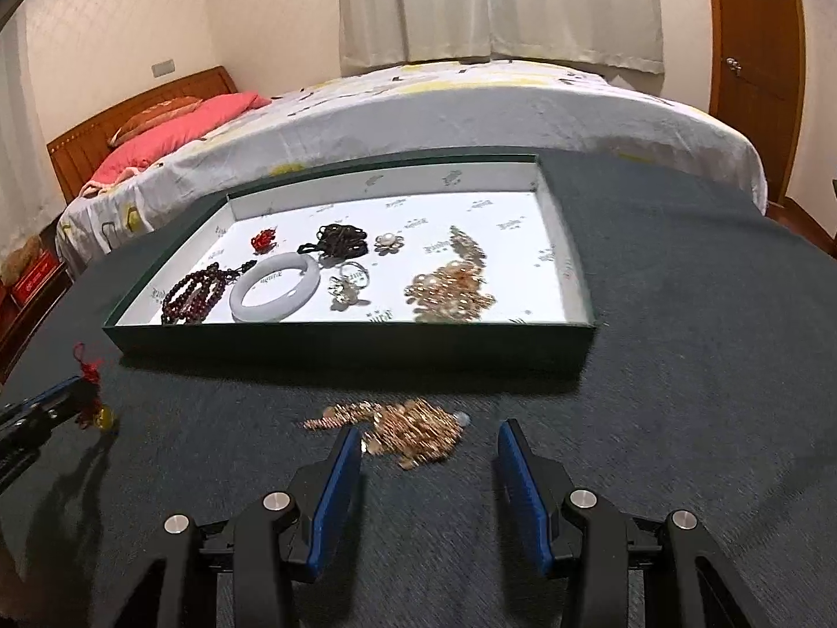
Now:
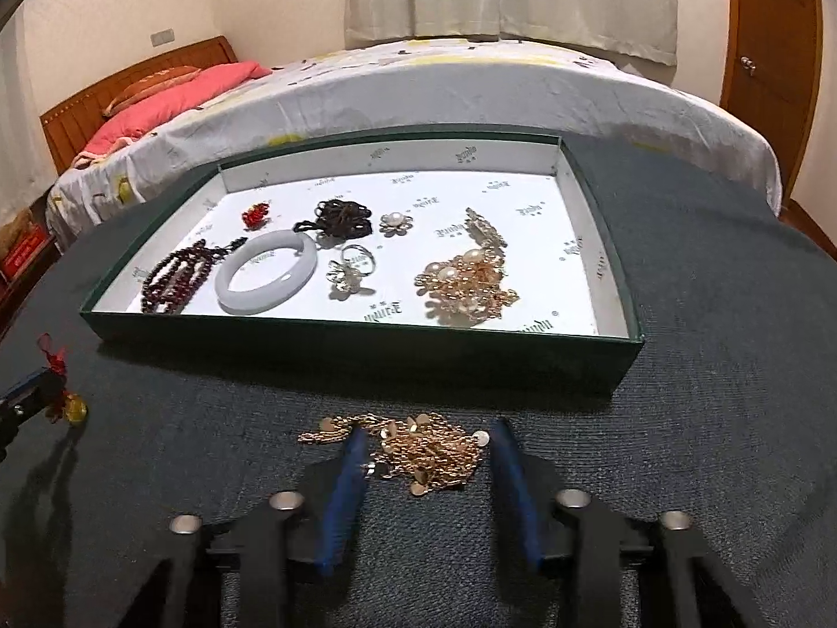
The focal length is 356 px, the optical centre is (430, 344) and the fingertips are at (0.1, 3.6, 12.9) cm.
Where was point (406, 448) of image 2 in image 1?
[394, 427]
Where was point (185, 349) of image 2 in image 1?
[202, 358]
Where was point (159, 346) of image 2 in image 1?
[178, 356]
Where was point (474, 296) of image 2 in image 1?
[454, 301]
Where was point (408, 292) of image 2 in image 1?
[398, 302]
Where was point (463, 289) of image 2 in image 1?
[444, 295]
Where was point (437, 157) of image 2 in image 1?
[426, 181]
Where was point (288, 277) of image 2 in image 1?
[294, 292]
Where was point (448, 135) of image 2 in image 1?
[436, 161]
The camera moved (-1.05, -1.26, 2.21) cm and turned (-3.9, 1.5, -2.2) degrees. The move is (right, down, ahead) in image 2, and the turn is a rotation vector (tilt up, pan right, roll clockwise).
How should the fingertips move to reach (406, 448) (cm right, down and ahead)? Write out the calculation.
In image 1: (394, 427)
Lens distortion: small
With the camera's turn undone = (394, 427) rotated by (3.9, -1.5, 2.2) degrees = (382, 400)
Shift in y = 400 − 448 = -48 px
Pixels from centre = 400 − 344 = 56 px
Depth = (focal length × move down − pixels from centre × move ahead) / shift = (356 × (-1.26) − 56 × 2.21) / (-48) = (-448.56 − 123.76) / (-48) = -572.32 / (-48) = 11.9 cm
Right of the camera = (x − centre x) × depth / focal length = (406 − 430) × 11.9 / 356 = -0.8 cm
Down from the camera = (y − centre y) × depth / focal length = (448 − 344) × 11.9 / 356 = 3.5 cm
From the fingertips = (right, down, depth) − fingertips = (-0.8, 3.5, 11.9) − (0.1, 3.6, 12.9) = (-0.9, -0.1, -1.0) cm
Would closing now pinch that exact spot? yes
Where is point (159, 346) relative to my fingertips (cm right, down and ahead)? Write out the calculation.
In image 1: (178, 356)
Lens distortion: noticeable, but triangulation still works here
With the camera's turn undone = (178, 356) rotated by (3.9, -1.5, 2.2) degrees = (164, 322)
Shift in y = 322 − 346 = -24 px
Pixels from centre = 322 − 344 = -22 px
Depth = (focal length × move down − pixels from centre × move ahead) / shift = (356 × (-1.26) − (-22) × 2.21) / (-24) = (-448.56 − (-48.62)) / (-24) = -399.94 / (-24) = 16.7 cm
Right of the camera ≈ -16.2 cm
Down from the camera ≈ 0.1 cm
From the fingertips = (right, down, depth) − fingertips = (-16.2, 0.1, 16.7) − (0.1, 3.6, 12.9) = (-16.3, -3.5, 3.8) cm
Would closing now pinch that exact spot? no
